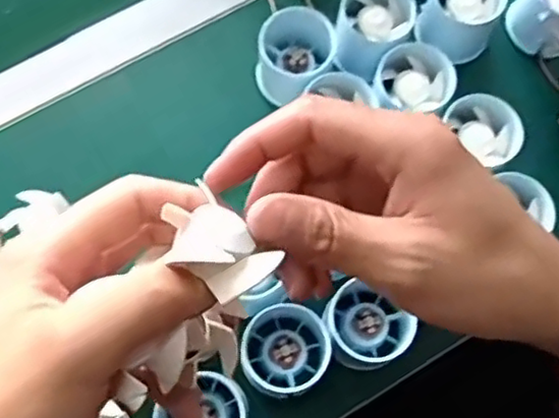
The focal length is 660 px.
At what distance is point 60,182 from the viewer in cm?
54.1

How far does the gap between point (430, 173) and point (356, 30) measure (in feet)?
0.808

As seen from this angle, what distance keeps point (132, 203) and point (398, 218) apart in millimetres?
99

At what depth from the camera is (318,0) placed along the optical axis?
0.543 m

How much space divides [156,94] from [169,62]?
29 millimetres

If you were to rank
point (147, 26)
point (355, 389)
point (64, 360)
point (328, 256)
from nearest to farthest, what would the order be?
point (64, 360), point (328, 256), point (355, 389), point (147, 26)

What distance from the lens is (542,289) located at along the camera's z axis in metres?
0.248

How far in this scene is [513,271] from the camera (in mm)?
244

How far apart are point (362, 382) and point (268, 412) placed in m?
0.065

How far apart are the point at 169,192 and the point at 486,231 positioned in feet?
0.392

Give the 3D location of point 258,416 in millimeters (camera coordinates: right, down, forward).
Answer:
(-14, 134, 427)

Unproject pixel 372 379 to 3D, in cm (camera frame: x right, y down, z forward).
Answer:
(6.1, 11.3, 43.6)

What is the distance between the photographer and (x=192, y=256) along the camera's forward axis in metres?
0.217

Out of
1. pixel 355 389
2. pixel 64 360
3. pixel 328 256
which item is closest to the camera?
pixel 64 360

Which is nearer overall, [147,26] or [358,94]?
[358,94]

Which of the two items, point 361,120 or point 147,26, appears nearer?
point 361,120

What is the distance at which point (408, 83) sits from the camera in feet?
1.492

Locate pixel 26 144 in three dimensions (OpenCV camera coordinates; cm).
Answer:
(-19.6, -5.0, 51.7)

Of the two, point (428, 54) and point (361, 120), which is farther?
point (428, 54)

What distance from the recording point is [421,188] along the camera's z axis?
9.53 inches

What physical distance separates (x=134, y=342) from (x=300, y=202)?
0.250ft

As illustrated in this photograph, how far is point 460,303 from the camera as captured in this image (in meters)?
0.244

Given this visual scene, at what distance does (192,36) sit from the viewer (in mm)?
542
